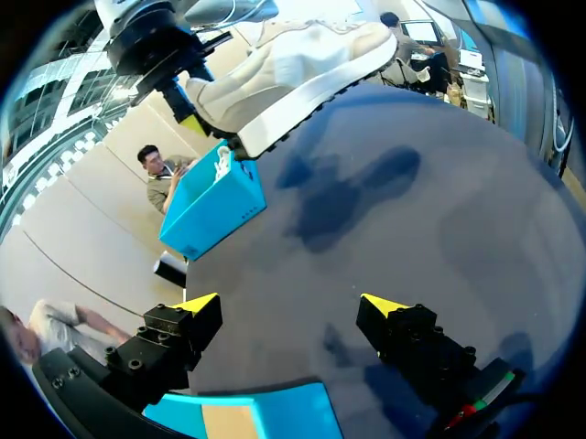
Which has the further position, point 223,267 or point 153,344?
point 223,267

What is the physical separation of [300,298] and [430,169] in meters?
0.343

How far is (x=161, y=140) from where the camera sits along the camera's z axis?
6.522 feet

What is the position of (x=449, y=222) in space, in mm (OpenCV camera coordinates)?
(247, -3, 228)

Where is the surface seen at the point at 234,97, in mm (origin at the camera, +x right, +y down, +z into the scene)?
(-52, -117, 146)

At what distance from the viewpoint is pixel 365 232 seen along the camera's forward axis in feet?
1.010

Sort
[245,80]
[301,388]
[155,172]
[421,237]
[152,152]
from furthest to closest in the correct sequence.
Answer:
[155,172]
[152,152]
[421,237]
[301,388]
[245,80]

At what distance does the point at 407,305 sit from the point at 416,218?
0.140 meters

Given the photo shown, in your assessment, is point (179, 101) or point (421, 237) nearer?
point (179, 101)

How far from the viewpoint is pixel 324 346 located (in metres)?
0.236

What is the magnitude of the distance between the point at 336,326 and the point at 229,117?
29.3 centimetres

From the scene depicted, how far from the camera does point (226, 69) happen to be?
1.616 meters

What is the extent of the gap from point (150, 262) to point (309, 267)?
1872 mm

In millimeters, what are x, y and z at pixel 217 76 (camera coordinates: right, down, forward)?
(-867, -1747, 1665)

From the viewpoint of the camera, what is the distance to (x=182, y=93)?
148 mm

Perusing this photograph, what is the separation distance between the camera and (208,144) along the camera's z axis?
233.9 centimetres

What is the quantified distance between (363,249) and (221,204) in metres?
0.338

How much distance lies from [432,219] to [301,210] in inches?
10.50

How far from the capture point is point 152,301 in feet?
4.129

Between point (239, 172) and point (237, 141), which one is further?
point (239, 172)

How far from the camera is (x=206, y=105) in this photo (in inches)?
5.88

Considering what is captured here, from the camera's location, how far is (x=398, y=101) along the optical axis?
465mm

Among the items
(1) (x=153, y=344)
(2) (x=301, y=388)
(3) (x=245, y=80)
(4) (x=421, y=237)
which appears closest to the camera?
(1) (x=153, y=344)
